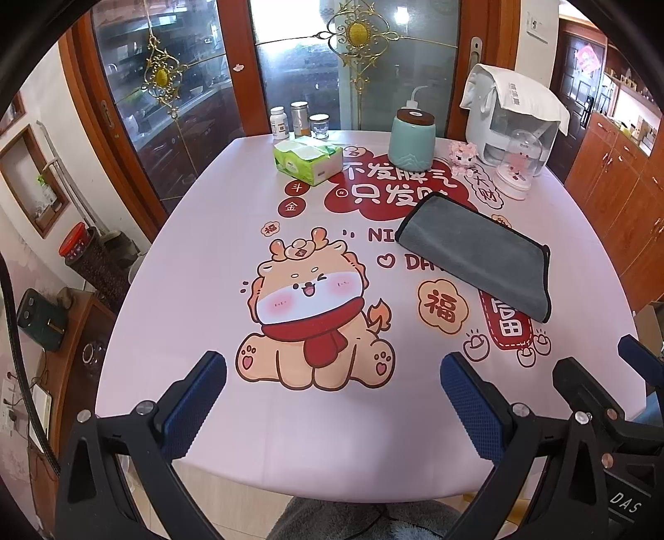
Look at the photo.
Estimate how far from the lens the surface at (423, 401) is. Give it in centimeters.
The surface at (423, 401) is at a depth of 27.6 cm.
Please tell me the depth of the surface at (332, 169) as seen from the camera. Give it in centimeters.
From the lens, the surface at (332, 169) is about 52.8 cm away.
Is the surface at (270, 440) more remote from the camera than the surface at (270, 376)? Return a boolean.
false
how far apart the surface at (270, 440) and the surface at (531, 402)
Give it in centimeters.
From the surface at (270, 440) to the surface at (531, 402) it is 35.8 cm.
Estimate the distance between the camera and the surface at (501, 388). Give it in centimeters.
From where the picture was taken, the surface at (501, 388) is about 26.9 cm away.
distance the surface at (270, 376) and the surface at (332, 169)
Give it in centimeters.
Straight-line distance, the surface at (270, 376) to the surface at (332, 169): 43.7 cm.
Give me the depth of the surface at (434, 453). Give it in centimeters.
The surface at (434, 453) appears at a camera distance of 23.6 cm.
